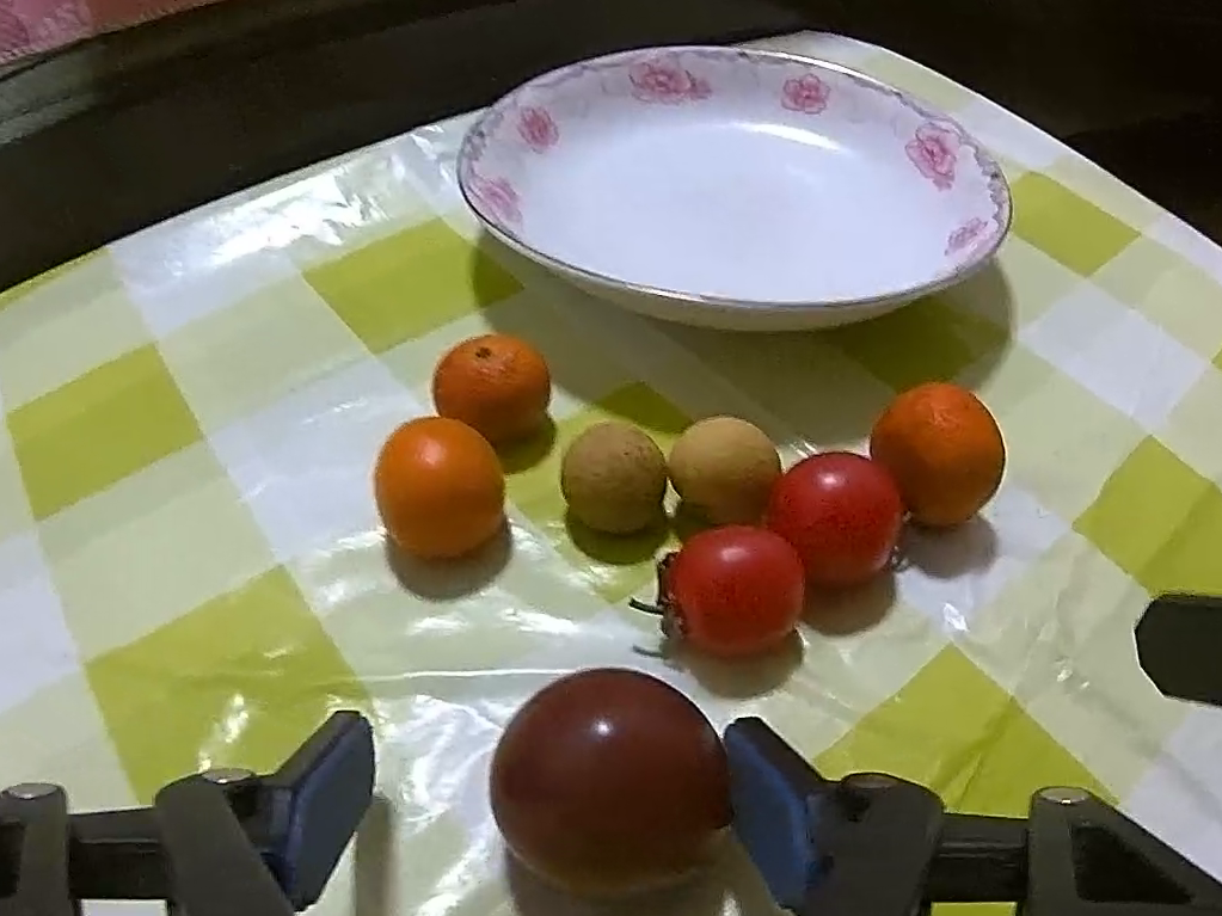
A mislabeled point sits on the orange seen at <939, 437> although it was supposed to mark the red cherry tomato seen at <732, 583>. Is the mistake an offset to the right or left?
right
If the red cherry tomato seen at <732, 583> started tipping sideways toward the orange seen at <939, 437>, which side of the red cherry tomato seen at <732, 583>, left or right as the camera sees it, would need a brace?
right
